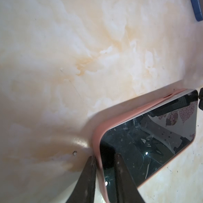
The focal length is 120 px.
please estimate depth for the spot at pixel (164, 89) From the lens, the spot at pixel (164, 89) is about 13.8 centimeters away.
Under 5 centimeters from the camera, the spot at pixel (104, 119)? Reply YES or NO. NO.
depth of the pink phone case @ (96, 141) In camera coordinates, the pink phone case @ (96, 141) has a depth of 9.3 centimeters.
